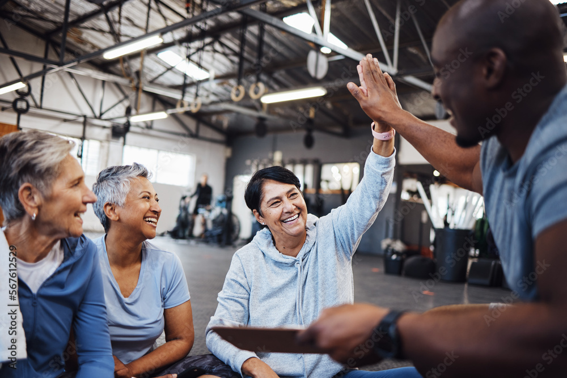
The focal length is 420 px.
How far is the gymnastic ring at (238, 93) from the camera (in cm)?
720.5
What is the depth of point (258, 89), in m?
6.969
